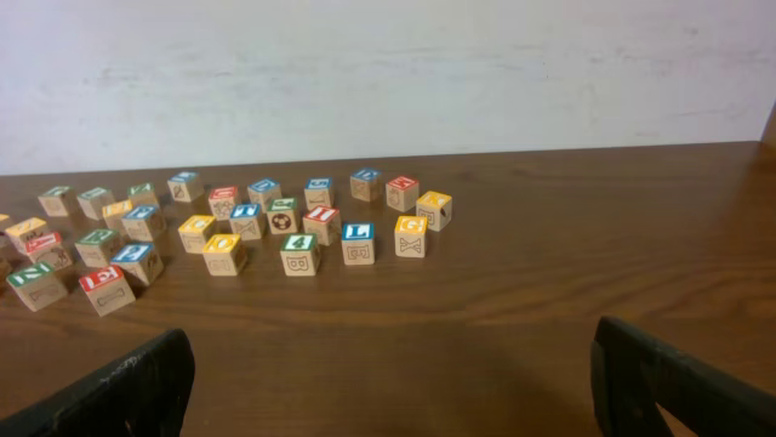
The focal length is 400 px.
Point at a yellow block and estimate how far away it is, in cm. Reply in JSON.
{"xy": [410, 225], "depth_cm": 39.5}
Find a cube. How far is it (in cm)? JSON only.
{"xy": [103, 284], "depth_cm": 34.3}
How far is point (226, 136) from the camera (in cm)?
61.4
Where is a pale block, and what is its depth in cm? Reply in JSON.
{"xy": [300, 253], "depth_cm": 37.2}
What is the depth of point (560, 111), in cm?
58.7
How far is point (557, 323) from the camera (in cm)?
31.6
